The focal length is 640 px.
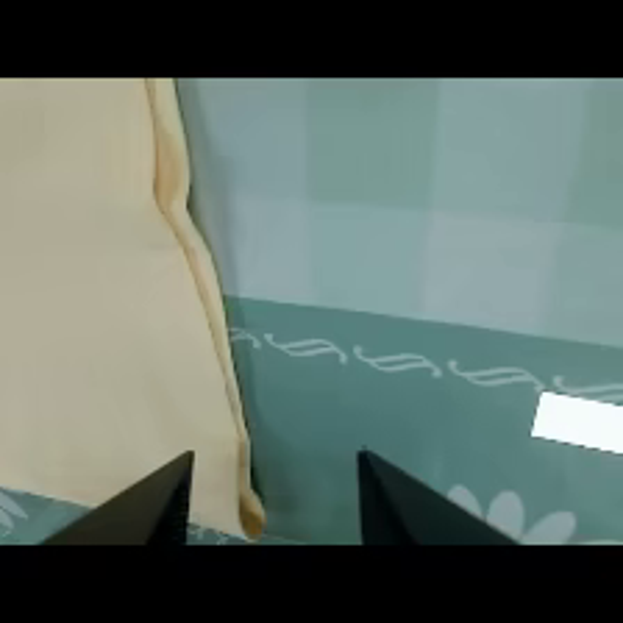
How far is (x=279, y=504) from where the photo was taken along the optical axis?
0.32 meters

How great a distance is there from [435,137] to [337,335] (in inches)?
3.37

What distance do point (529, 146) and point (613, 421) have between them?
0.358ft

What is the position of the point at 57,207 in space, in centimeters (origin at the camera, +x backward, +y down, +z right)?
(-26.2, -5.7, -8.8)

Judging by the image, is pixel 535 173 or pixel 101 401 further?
pixel 101 401

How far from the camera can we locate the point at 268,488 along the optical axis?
313 millimetres

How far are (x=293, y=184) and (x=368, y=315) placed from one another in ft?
0.19

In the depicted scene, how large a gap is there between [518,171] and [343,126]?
0.189ft

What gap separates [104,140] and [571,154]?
161 millimetres

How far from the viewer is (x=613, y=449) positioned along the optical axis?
0.24m

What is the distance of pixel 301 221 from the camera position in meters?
0.23

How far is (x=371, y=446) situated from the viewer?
0.925ft

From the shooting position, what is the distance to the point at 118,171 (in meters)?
0.24

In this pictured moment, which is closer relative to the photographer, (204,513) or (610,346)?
(610,346)

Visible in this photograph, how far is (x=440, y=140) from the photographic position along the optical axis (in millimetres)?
204

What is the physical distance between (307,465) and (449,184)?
0.15 meters

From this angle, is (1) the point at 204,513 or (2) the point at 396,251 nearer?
(2) the point at 396,251

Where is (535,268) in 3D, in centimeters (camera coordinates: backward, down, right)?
(-21.7, -2.6, 9.0)

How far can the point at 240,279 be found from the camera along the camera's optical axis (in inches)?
10.15

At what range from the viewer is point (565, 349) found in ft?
0.75

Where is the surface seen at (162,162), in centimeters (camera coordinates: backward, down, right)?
(-23.6, -6.8, -4.0)
